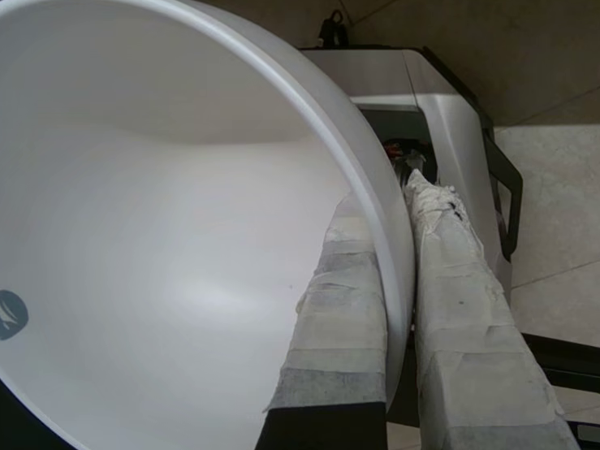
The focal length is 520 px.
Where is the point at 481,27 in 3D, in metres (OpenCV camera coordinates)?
(0.357, -0.390, 0.997)

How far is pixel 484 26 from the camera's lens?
0.995 metres

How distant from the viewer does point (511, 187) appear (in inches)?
34.00

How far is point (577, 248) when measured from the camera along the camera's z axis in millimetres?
1049

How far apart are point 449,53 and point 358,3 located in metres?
0.216

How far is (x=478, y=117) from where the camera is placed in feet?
2.797

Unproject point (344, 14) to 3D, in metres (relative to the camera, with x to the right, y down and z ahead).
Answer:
(0.096, -0.443, 1.093)

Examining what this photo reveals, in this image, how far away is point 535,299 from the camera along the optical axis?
1.119 m

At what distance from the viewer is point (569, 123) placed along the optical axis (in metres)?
0.984

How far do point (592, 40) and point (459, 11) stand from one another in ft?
0.844

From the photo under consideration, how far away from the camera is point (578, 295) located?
3.533ft

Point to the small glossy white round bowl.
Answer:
[139, 242]

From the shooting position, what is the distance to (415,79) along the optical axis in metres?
0.849
